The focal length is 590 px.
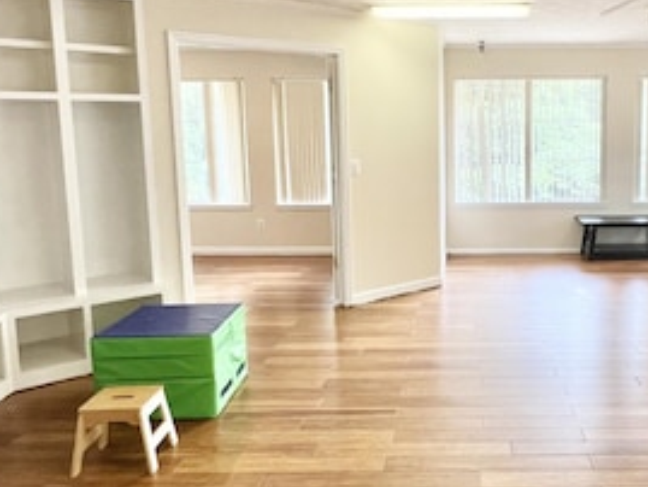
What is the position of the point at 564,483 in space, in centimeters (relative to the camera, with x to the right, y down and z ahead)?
(104, 101, 243)

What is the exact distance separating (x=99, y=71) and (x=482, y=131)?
4.21 m

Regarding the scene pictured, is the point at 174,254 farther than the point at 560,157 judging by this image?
No

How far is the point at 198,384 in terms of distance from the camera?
11.0ft

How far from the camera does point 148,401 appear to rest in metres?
3.04

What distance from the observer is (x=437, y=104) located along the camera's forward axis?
5350 mm

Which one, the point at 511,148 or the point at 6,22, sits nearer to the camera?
the point at 6,22

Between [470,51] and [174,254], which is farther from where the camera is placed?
[470,51]

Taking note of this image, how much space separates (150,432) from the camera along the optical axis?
3.02m

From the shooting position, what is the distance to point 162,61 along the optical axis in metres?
4.31

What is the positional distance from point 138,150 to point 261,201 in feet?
10.1

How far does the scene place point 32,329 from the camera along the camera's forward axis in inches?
183

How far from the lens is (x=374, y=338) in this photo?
14.5 ft

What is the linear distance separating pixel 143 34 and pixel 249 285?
9.15ft

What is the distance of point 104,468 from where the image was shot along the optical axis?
3.10 meters

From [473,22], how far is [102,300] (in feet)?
12.0

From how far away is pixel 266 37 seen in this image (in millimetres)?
4610

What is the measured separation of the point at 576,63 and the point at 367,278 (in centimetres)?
370

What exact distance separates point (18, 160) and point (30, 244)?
1.76 feet

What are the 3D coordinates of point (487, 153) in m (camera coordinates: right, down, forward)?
(2.05, -1.12, 6.91)

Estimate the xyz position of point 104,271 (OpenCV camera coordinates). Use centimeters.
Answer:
(-140, 16, 460)
